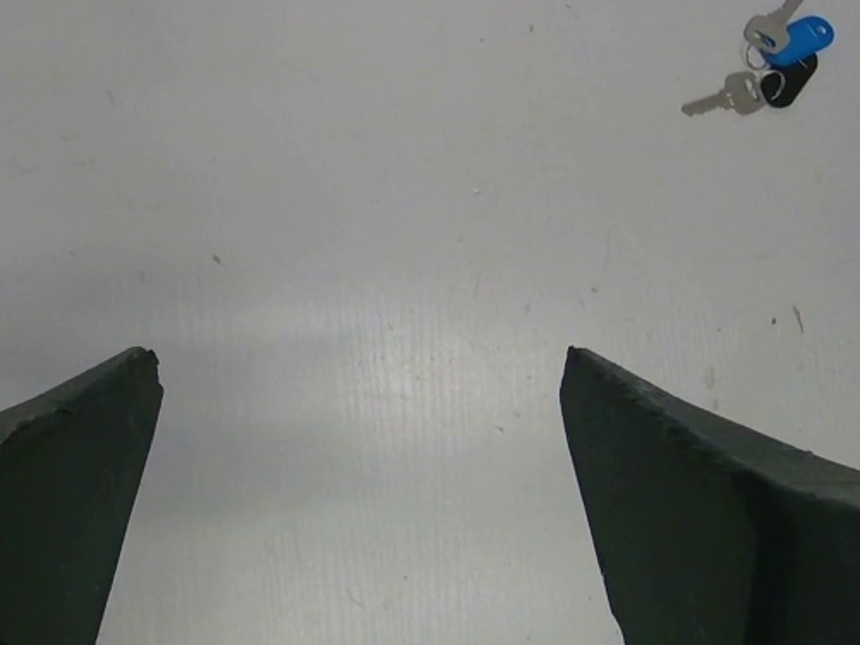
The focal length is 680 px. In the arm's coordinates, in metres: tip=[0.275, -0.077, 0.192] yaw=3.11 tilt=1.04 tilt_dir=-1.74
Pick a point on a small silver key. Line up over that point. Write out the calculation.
Small silver key: at (740, 93)
Going straight down, the gripper lands at: (287, 370)
Gap right in the picture ~ 0.256 m
Gap up in the picture ~ 0.159 m
Picture right, in the arm's axes = (cos(yaw), sin(yaw)) = (cos(3.11), sin(3.11)) = (-1.000, 0.032)
Picture up, in the arm's axes = (-sin(yaw), cos(yaw)) = (-0.032, -1.000)
Move = gap right * picture right + gap up * picture up = 0.256 * (-1.000, 0.032) + 0.159 * (-0.032, -1.000) = (-0.261, -0.151) m
Goal = tip + move = (0.275, -0.077) + (-0.261, -0.151) = (0.014, -0.228) m
Distance to move = sqrt((-0.261)**2 + (-0.151)**2) = 0.302 m
Lined up before the move (within 0.02 m)? 0.302 >= 0.02, so no
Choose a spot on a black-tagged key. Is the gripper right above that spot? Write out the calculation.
Black-tagged key: at (781, 84)
Going straight down, the gripper lands at: (287, 370)
Gap right in the picture ~ 0.280 m
Gap up in the picture ~ 0.164 m
Picture right, in the arm's axes = (cos(yaw), sin(yaw)) = (cos(3.11), sin(3.11)) = (-1.000, 0.032)
Picture up, in the arm's axes = (-sin(yaw), cos(yaw)) = (-0.032, -1.000)
Move = gap right * picture right + gap up * picture up = 0.280 * (-1.000, 0.032) + 0.164 * (-0.032, -1.000) = (-0.285, -0.155) m
Goal = tip + move = (0.275, -0.077) + (-0.285, -0.155) = (-0.010, -0.232) m
Distance to move = sqrt((-0.285)**2 + (-0.155)**2) = 0.324 m
Lined up (within 0.02 m)? 0.324 >= 0.02, so no
